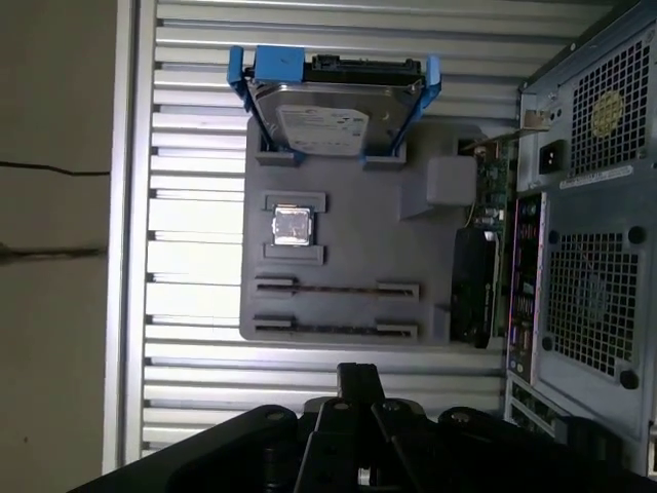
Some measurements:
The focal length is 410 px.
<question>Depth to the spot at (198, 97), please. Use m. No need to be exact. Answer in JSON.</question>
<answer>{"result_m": 0.38}</answer>
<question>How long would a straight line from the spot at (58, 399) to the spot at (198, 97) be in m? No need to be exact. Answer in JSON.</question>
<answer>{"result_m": 1.17}</answer>
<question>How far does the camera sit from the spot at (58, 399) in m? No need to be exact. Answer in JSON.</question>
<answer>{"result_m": 1.15}</answer>
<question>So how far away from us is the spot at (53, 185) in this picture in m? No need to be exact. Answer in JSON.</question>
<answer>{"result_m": 1.14}</answer>
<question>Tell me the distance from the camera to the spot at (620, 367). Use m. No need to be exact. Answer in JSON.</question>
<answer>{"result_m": 0.23}</answer>
